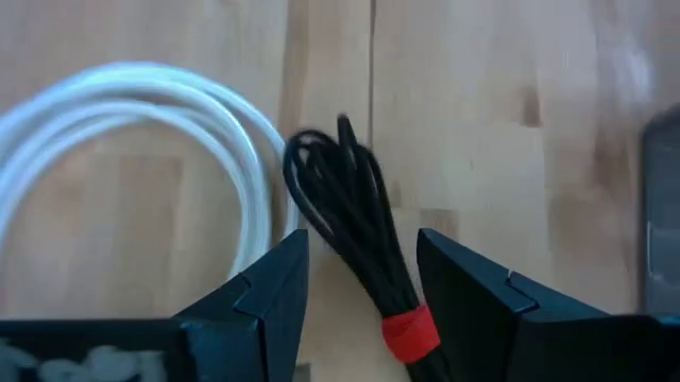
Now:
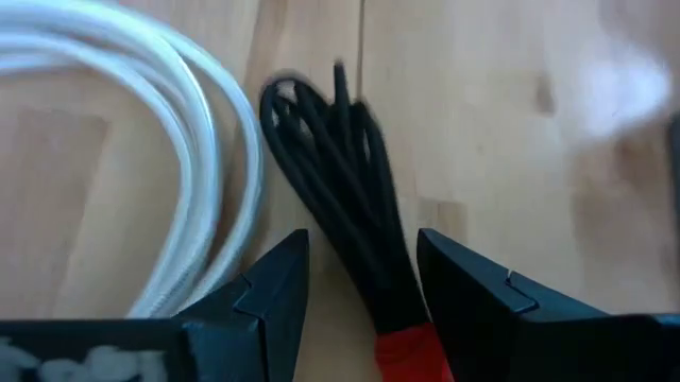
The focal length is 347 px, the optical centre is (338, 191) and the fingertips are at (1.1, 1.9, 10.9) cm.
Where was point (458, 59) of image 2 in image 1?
[455, 82]
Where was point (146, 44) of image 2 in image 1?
[199, 99]
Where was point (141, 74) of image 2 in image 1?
[198, 123]
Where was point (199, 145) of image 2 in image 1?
[250, 177]
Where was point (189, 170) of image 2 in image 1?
[245, 197]
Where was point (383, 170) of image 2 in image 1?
[379, 199]
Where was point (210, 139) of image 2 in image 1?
[258, 173]
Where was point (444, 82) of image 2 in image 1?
[442, 105]
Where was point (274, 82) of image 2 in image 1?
[296, 135]
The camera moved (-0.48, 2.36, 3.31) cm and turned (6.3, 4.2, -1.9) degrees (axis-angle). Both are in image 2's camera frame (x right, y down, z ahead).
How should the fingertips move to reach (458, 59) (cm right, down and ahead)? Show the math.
In image 1: (455, 82)
Lens distortion: small
With the camera's turn undone = (455, 82) rotated by (-6.3, -4.2, 1.9) degrees = (427, 128)
Disparity in y = 128 − 59 = 69 px
Pixels from centre = 128 − 191 = -63 px
Depth = (focal length × move down − pixels from centre × move ahead) ÷ disparity = (347 × 2.36 − (-63) × 3.31) ÷ 69 = (818.92 − (-208.53)) ÷ 69 = 1027.45 ÷ 69 = 14.9 cm
Right of the camera = (x − centre x) × depth ÷ focal length = (458 − 338) × 14.9 ÷ 347 = 5.2 cm
Down from the camera = (y − centre y) × depth ÷ focal length = (59 − 191) × 14.9 ÷ 347 = -5.7 cm
Offset = (right, down, depth) − fingertips = (5.2, -5.7, 14.9) − (1.1, 1.9, 10.9) = (4.1, -7.6, 4.0) cm
Is that point where the fingertips would close? no
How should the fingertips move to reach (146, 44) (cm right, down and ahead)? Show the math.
In image 1: (199, 99)
Lens distortion: small
With the camera's turn undone = (199, 99) rotated by (-6.3, -4.2, 1.9) degrees = (175, 132)
Disparity in y = 132 − 44 = 88 px
Pixels from centre = 132 − 191 = -59 px
Depth = (focal length × move down − pixels from centre × move ahead) ÷ disparity = (347 × 2.36 − (-59) × 3.31) ÷ 88 = (818.92 − (-195.29)) ÷ 88 = 1014.21 ÷ 88 = 11.5 cm
Right of the camera = (x − centre x) × depth ÷ focal length = (146 − 338) × 11.5 ÷ 347 = -6.4 cm
Down from the camera = (y − centre y) × depth ÷ focal length = (44 − 191) × 11.5 ÷ 347 = -4.9 cm
Offset = (right, down, depth) − fingertips = (-6.4, -4.9, 11.5) − (1.1, 1.9, 10.9) = (-7.5, -6.8, 0.6) cm
Is that point where the fingertips would close? no
